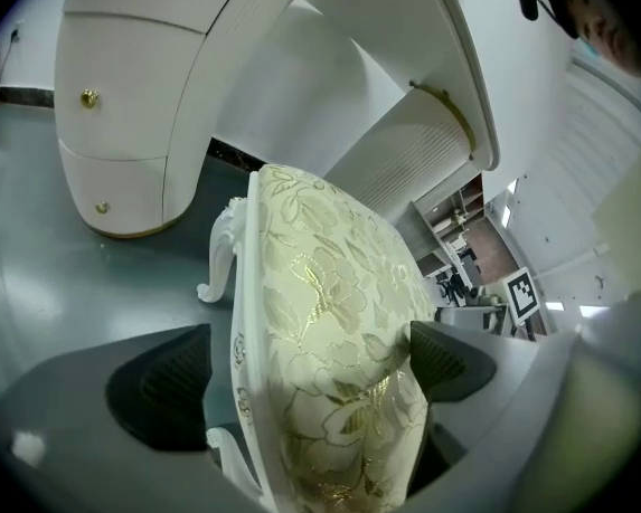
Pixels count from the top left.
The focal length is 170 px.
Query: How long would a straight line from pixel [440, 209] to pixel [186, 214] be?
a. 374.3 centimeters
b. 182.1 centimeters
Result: b
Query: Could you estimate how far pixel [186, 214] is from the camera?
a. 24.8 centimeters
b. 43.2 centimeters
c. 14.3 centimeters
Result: b
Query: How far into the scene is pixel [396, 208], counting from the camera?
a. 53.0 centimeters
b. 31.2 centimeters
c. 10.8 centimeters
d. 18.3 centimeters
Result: a
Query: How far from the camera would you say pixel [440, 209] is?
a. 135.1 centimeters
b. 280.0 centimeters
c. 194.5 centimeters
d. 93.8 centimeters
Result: a
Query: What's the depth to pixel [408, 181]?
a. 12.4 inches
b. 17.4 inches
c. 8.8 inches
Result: b
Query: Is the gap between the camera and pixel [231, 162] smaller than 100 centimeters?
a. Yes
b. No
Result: a
